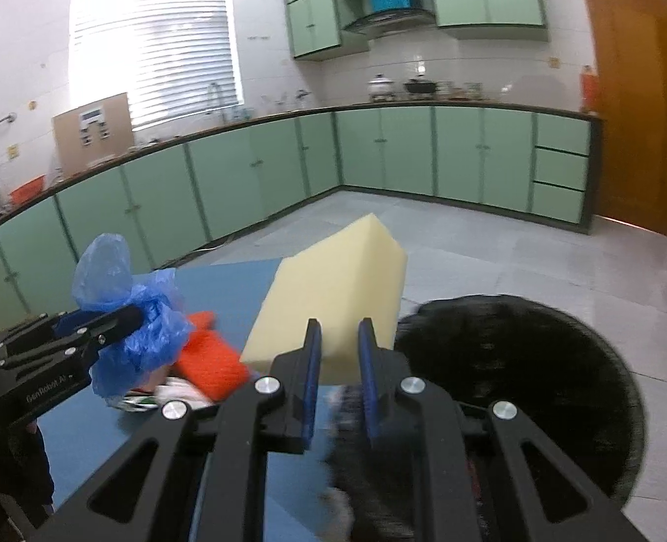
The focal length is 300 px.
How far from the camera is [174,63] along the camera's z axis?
162.9cm

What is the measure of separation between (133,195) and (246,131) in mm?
847

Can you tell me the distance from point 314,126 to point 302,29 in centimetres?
107.5

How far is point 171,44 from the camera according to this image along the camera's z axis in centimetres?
153.2

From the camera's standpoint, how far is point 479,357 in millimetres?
355

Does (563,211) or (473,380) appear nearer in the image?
(473,380)

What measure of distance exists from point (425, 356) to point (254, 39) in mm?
2819

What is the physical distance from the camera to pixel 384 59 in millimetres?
2210

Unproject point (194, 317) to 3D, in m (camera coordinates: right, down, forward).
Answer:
(-0.200, 0.069, 0.400)

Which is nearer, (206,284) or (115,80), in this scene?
(206,284)

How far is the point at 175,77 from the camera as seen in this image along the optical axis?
5.538 feet

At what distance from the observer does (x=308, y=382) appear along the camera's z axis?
0.087m

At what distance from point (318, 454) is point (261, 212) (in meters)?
1.999

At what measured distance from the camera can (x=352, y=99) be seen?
264.3 cm

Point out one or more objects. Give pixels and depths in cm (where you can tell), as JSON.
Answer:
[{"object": "pale yellow sponge", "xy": [334, 297]}, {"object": "bin liner", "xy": [526, 376], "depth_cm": 33.4}]

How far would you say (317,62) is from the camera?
2.578m

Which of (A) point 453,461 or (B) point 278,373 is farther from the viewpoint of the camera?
(B) point 278,373

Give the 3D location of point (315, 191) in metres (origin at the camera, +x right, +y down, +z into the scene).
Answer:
(-0.148, -0.655, 2.431)
